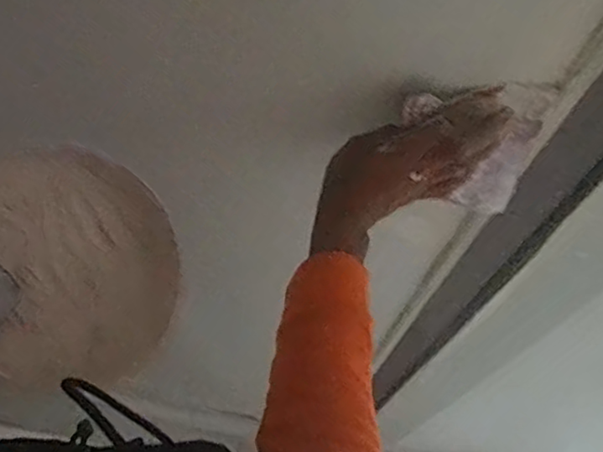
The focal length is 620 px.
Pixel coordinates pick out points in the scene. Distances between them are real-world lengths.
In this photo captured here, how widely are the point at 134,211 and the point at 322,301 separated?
0.597 ft

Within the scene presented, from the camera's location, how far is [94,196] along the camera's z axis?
0.523 m

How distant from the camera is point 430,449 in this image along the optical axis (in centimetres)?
160.4

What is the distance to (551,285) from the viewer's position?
2.628 ft

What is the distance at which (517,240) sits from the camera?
28.56 inches

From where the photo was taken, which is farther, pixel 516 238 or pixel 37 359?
pixel 516 238

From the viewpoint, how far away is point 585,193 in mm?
636

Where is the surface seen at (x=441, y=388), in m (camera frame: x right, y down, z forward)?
(0.255, 0.302, 1.219)

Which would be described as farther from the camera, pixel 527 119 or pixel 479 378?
pixel 479 378

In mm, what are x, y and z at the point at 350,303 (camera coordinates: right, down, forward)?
(37, 61, 499)

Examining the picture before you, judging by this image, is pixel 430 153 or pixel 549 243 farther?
pixel 549 243

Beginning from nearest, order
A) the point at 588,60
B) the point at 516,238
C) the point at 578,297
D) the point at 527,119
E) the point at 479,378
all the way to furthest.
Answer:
the point at 588,60 → the point at 527,119 → the point at 516,238 → the point at 578,297 → the point at 479,378

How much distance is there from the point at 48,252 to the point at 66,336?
0.243ft

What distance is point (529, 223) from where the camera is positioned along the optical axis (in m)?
0.689

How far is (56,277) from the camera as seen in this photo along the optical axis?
1.702 ft

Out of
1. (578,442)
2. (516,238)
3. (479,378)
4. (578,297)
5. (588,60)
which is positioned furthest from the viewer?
(578,442)

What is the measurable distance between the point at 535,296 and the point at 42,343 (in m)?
0.607

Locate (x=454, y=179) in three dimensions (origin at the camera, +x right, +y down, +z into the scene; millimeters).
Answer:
(133, -43, 564)

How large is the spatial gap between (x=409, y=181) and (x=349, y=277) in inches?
4.17

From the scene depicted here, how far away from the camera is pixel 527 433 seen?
152.4cm

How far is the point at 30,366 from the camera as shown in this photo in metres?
0.500

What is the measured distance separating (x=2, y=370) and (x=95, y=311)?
0.287 ft

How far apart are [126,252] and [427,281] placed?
1.491 feet
